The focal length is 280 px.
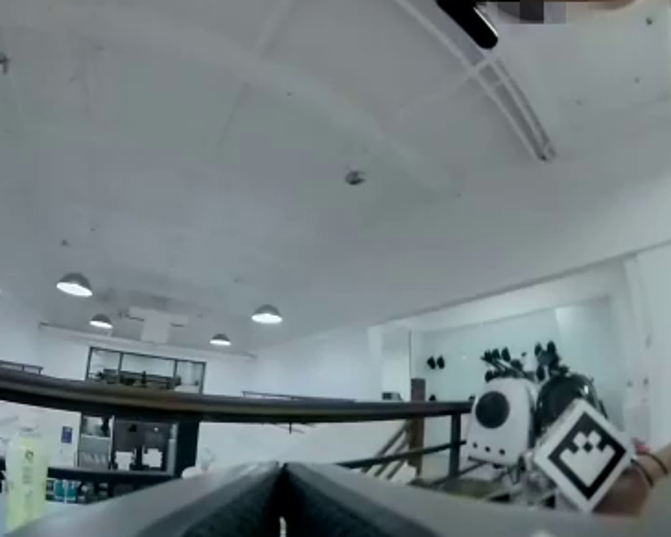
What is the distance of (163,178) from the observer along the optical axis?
3127 mm

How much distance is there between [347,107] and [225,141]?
131.8 cm

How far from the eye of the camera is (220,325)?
21.165ft

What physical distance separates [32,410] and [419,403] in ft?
26.053

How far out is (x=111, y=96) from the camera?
6.752 ft

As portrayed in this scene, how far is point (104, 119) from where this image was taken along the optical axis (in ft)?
7.292

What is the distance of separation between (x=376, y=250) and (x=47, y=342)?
744.6 cm

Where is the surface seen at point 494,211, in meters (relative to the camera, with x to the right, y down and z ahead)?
(2.036, -0.769, 3.506)

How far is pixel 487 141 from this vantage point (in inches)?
116.45

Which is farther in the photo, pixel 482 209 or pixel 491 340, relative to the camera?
pixel 491 340

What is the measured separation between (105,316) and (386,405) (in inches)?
258.96

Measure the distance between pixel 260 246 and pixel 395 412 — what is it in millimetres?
4027

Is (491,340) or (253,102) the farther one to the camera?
(491,340)

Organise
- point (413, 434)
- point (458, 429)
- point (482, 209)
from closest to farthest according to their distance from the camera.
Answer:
point (458, 429), point (413, 434), point (482, 209)

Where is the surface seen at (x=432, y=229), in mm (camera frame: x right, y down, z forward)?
(1404, -577, 4130)

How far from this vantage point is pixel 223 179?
334.6 cm

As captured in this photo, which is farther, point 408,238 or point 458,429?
point 408,238

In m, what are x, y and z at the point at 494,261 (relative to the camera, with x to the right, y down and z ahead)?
(1.933, -0.137, 3.317)

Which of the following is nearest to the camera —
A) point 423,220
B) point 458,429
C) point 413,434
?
point 458,429

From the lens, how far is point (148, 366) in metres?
5.266

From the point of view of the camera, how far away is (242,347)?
675.2cm

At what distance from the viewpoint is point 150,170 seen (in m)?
2.977

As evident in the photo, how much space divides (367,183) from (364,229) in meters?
0.963
